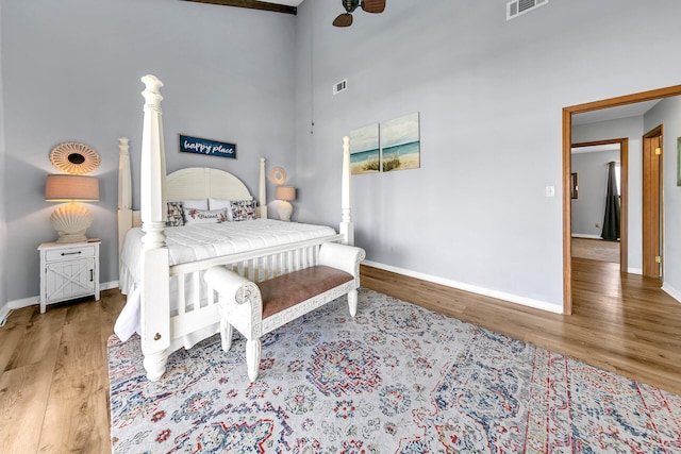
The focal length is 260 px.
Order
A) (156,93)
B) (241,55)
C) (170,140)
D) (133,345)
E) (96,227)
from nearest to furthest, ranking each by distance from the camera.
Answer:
(156,93), (133,345), (96,227), (170,140), (241,55)

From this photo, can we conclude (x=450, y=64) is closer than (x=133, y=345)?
No

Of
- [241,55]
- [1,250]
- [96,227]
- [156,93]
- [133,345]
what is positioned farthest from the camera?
[241,55]

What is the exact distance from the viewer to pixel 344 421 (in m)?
1.25

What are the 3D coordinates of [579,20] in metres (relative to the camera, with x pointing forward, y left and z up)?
(2.19, -2.05, 1.77)

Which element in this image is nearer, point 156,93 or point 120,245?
point 156,93

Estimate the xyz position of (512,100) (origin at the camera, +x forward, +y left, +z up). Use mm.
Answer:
(2572, -1731, 1276)

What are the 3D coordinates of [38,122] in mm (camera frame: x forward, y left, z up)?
(2654, 3136, 1084)

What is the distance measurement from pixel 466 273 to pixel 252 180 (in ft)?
11.9

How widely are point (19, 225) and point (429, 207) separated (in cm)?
447

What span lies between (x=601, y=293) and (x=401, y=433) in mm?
3018

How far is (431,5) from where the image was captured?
3115 mm

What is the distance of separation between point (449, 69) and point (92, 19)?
4.16 meters

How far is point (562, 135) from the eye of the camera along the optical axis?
229 centimetres

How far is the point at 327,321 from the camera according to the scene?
225 cm

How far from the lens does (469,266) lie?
117 inches

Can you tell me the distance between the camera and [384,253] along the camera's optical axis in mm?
3842

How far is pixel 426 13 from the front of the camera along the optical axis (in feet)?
10.4

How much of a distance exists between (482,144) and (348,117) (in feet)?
7.07

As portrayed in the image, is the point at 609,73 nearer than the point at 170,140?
Yes

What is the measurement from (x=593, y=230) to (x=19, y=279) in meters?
10.9

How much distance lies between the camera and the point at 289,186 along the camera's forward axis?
5.04m

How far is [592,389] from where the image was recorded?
1.42 metres
